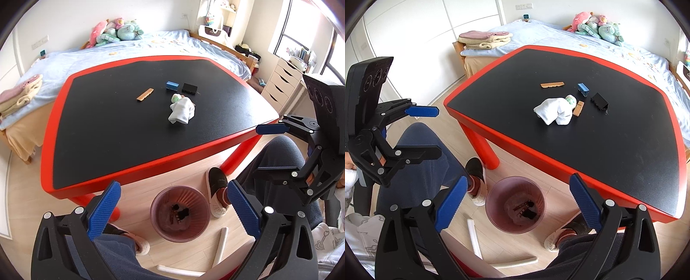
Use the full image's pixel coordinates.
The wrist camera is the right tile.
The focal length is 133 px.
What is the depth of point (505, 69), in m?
0.40
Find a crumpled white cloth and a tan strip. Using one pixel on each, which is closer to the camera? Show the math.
Crumpled white cloth: pixel (552, 112), depth ~ 21.4 cm
Tan strip: pixel (552, 84), depth ~ 30.3 cm
Comparison: 21.4 < 30.3
Answer: crumpled white cloth
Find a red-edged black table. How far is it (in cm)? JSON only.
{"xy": [625, 151], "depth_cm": 18.1}
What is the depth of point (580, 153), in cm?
19.7
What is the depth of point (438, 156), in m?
0.12
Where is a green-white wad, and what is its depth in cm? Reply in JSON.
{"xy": [571, 99], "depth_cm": 24.4}
